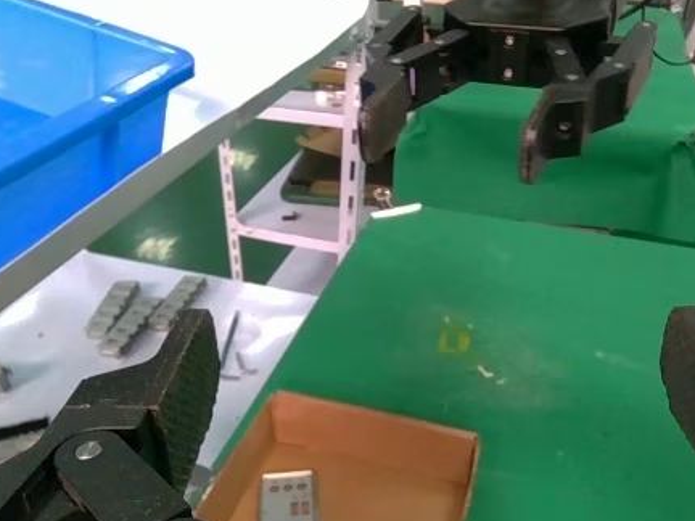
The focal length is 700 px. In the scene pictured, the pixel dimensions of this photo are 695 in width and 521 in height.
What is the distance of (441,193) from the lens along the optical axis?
1.48m

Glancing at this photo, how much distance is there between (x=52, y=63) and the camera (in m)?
0.46

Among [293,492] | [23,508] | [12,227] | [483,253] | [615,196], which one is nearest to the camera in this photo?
[23,508]

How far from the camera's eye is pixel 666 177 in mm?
1328

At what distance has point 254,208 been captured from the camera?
6.315 feet

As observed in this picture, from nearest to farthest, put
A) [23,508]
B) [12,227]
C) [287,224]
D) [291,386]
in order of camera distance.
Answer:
1. [23,508]
2. [12,227]
3. [291,386]
4. [287,224]

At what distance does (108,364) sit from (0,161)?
60.9cm

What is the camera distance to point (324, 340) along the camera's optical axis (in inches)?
29.10

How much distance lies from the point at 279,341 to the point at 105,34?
1.753ft

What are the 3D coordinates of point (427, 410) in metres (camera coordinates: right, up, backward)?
(0.075, -0.141, -0.648)

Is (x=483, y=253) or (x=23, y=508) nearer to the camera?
(x=23, y=508)

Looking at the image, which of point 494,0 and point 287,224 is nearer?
point 494,0

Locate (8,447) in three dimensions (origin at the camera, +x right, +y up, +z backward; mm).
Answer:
(-349, -195, -738)

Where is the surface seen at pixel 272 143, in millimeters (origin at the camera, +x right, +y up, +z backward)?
(-297, 471, -2883)

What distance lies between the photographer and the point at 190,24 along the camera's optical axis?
0.69 m

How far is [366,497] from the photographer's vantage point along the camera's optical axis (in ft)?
1.83

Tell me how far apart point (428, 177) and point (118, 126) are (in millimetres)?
1122

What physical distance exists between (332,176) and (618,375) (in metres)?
1.45

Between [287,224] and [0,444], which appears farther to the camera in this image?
[287,224]

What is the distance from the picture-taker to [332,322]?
0.77 metres

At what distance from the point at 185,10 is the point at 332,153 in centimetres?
148.7

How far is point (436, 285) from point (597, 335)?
0.19 m

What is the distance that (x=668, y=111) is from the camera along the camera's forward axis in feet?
4.54
